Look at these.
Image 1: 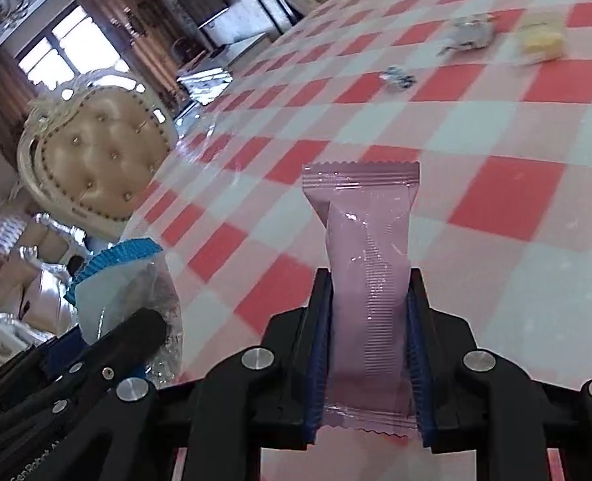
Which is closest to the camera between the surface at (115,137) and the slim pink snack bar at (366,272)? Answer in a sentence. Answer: From the camera's viewpoint, the closer of the surface at (115,137) and the slim pink snack bar at (366,272) is the slim pink snack bar at (366,272).
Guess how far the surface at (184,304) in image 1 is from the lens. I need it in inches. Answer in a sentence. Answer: The surface at (184,304) in image 1 has a depth from the camera of 13.4 inches.
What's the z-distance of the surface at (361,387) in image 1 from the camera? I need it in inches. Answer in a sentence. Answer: The depth at the surface at (361,387) in image 1 is 4.2 inches.
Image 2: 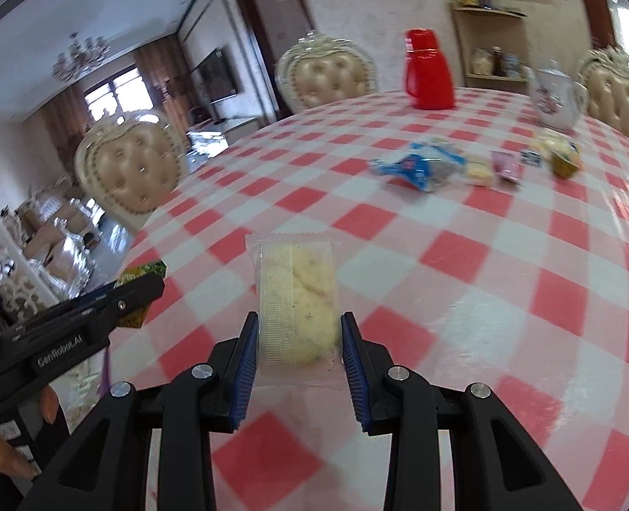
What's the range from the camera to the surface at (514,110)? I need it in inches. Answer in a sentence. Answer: In this image, the depth of the surface at (514,110) is roughly 21.4 inches.
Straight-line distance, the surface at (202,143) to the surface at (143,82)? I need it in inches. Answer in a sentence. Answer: The Euclidean distance from the surface at (202,143) to the surface at (143,82) measures 79.5 inches.
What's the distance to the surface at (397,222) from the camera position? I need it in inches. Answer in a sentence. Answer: From the viewpoint of this photo, the surface at (397,222) is 11.3 inches away.
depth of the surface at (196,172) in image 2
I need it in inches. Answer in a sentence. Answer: From the lens, the surface at (196,172) in image 2 is about 25.2 inches away.
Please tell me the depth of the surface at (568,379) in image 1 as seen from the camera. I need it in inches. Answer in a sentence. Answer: The estimated depth of the surface at (568,379) in image 1 from the camera is 5.0 inches.
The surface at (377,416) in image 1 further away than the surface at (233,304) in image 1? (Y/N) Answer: N
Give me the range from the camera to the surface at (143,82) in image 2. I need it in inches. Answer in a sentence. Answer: The surface at (143,82) in image 2 has a depth from the camera of 139.7 inches.
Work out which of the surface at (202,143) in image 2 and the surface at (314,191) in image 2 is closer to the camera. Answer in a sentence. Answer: From the camera's viewpoint, the closer of the surface at (202,143) in image 2 and the surface at (314,191) in image 2 is the surface at (314,191) in image 2.
